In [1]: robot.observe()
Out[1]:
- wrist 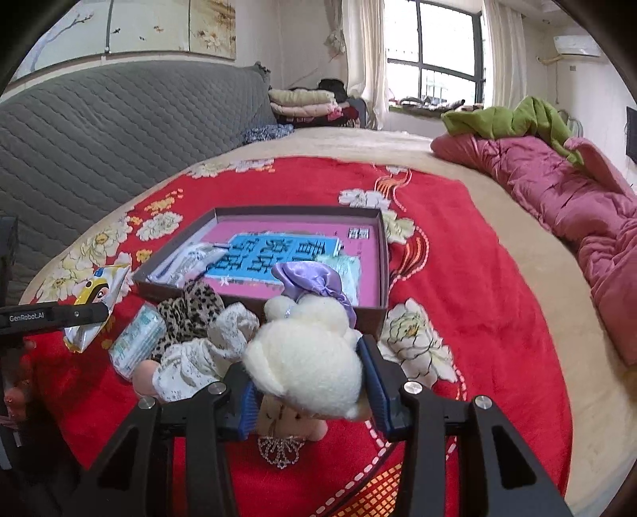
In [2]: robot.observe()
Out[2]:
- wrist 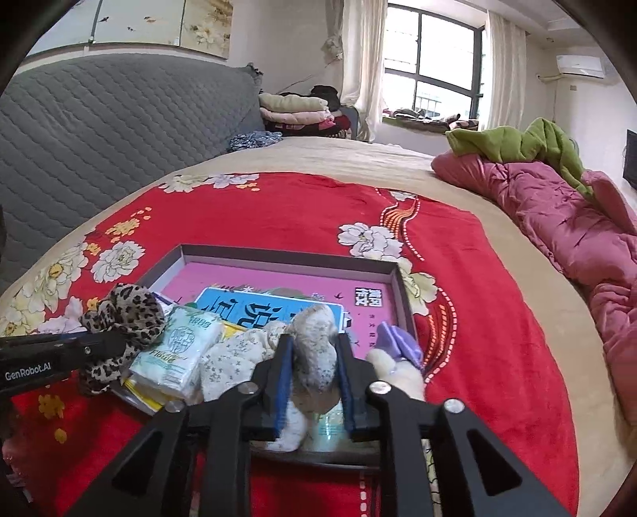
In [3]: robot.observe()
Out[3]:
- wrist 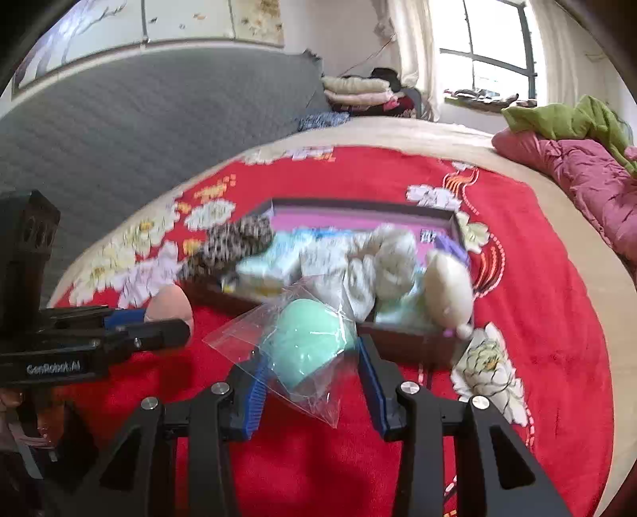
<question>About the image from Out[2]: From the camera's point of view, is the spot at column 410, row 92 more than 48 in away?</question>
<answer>Yes.</answer>
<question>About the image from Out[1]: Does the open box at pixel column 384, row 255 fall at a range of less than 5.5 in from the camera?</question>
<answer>No.</answer>
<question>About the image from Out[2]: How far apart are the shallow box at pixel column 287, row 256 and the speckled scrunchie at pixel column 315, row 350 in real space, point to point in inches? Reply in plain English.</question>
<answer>The distance is about 8.2 in.</answer>
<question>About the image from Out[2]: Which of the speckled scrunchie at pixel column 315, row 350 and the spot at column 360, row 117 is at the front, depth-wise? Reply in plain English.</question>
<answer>The speckled scrunchie at pixel column 315, row 350 is the nearer one.</answer>
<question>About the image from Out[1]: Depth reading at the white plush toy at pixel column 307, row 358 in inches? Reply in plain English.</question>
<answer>The white plush toy at pixel column 307, row 358 sits about 3.4 in away.</answer>
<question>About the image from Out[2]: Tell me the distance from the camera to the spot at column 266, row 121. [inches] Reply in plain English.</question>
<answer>It's 60.0 in away.</answer>
